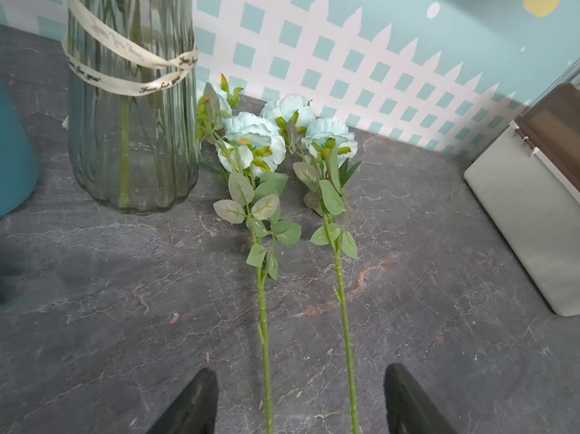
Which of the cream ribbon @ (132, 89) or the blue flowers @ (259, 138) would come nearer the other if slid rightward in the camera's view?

the cream ribbon

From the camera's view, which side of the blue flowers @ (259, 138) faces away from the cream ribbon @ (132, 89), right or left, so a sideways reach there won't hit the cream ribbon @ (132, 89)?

right

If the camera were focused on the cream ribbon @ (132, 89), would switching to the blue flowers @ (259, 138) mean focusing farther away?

yes

